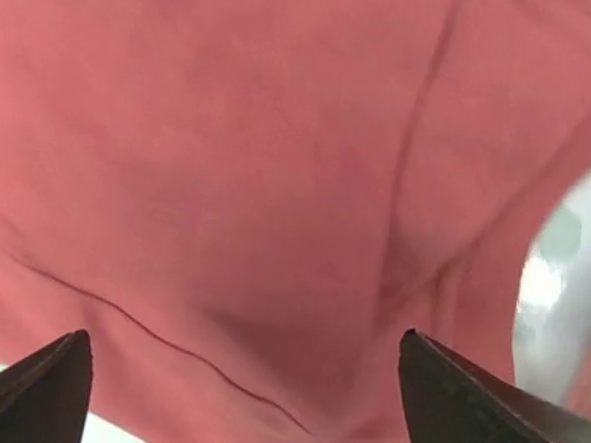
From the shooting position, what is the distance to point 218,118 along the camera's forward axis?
0.640 ft

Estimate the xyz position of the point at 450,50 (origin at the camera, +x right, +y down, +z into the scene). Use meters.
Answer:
(0.043, -0.048, 0.182)

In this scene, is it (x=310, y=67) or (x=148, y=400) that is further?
(x=148, y=400)

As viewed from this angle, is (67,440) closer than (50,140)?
Yes

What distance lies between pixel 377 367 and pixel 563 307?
0.204ft

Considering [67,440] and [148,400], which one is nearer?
[67,440]

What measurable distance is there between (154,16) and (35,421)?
0.416 ft

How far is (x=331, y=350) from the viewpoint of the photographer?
215 mm

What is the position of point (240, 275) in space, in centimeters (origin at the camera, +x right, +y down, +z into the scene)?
(-1.9, 1.8, 21.1)

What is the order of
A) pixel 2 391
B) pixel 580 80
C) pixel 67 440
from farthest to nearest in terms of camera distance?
pixel 580 80
pixel 67 440
pixel 2 391

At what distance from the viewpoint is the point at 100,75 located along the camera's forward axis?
195mm

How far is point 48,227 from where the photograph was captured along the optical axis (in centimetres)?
21.3

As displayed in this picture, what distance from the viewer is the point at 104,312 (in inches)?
8.72

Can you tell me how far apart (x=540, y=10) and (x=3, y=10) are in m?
0.156

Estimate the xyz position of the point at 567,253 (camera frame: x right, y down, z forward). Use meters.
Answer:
(0.083, 0.010, 0.196)

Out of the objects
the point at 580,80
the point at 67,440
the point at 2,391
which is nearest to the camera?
the point at 2,391

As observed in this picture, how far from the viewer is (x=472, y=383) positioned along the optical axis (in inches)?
4.24

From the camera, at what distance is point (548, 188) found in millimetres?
191

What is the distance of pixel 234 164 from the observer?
0.653ft

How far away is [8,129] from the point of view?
20.3 centimetres

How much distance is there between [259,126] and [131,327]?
3.46 inches

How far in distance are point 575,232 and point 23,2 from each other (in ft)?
0.596

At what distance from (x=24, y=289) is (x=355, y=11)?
14.9cm
